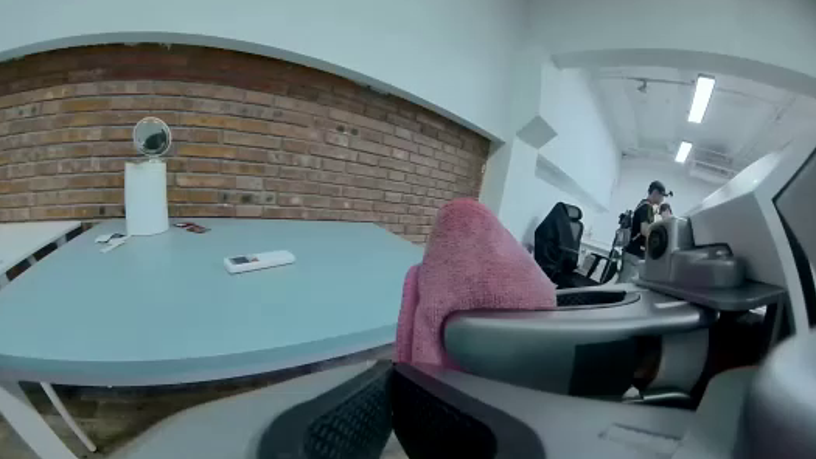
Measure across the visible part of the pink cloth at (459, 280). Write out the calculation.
Physical span ≈ 8.0 cm
Edges: (398, 319), (520, 243)
Apparent span = √((520 - 398)² + (319 - 243)²) = 144 px
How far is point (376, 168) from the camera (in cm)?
112.8
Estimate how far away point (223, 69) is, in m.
0.64
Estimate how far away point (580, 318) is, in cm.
6.9
